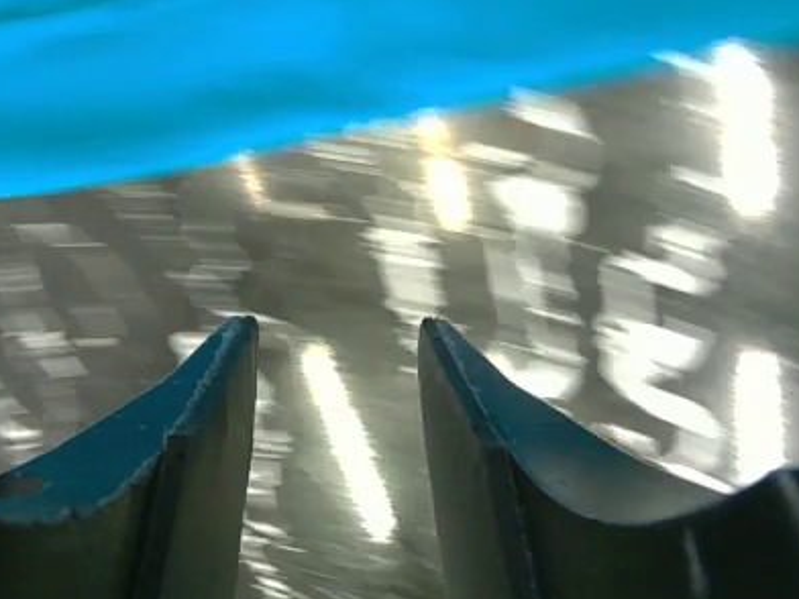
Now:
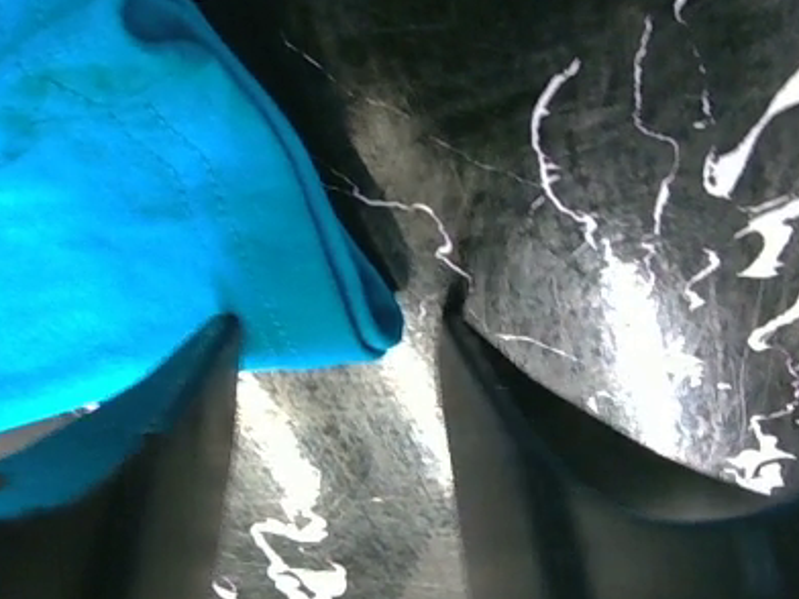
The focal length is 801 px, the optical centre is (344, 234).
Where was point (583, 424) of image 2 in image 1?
on the gripper
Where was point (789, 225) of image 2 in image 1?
out of view
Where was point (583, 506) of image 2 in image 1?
on the gripper
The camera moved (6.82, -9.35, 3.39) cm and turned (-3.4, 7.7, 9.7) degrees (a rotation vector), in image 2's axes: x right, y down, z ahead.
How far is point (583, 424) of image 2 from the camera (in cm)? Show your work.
In image 1: it moves with the camera, so can't triangulate
Depth ≈ 9.4 cm
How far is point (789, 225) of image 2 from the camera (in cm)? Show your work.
In image 1: out of view, so can't triangulate
Depth ≈ 12.5 cm
